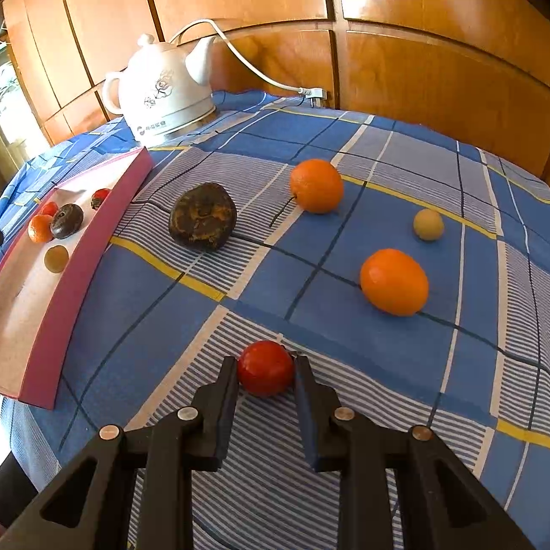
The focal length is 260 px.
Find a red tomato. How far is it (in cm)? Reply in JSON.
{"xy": [264, 365], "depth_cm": 11.2}
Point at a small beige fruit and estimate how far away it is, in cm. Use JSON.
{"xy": [427, 224], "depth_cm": 15.5}
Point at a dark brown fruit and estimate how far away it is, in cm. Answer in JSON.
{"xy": [203, 217], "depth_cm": 16.6}
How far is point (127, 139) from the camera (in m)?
0.40
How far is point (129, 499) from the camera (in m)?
0.05
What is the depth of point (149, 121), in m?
0.30
